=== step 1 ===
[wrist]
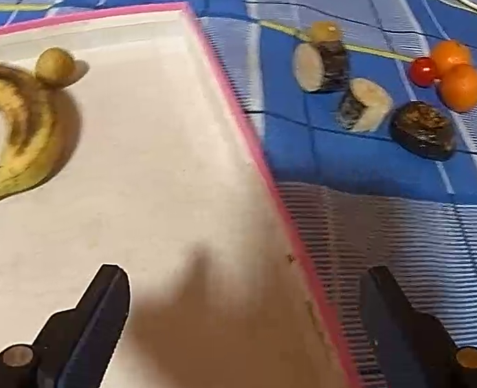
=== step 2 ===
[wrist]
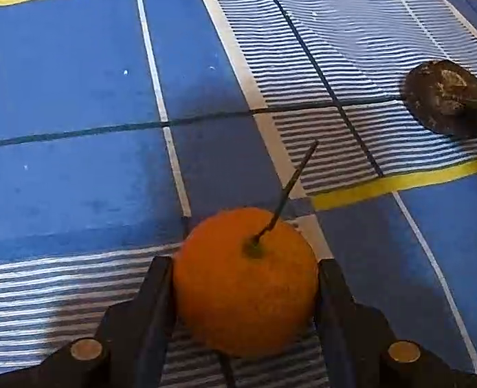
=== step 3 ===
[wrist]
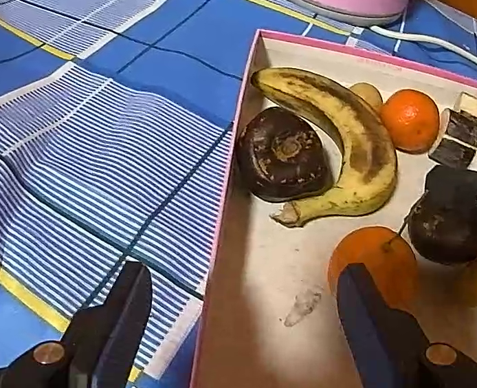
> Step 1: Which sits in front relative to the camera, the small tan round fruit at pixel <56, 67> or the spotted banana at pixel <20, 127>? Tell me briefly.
The spotted banana is closer.
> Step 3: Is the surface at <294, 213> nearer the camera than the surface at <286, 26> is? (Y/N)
Y
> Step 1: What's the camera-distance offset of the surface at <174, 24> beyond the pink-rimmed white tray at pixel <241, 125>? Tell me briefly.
by 6.7 cm
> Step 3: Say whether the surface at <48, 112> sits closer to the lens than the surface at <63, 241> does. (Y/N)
N
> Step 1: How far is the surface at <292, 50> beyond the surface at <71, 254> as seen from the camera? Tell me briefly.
Approximately 12.7 cm.
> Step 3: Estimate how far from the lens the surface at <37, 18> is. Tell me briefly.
It's 31.8 cm away.
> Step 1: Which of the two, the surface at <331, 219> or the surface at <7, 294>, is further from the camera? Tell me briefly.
The surface at <331, 219> sits farther back.
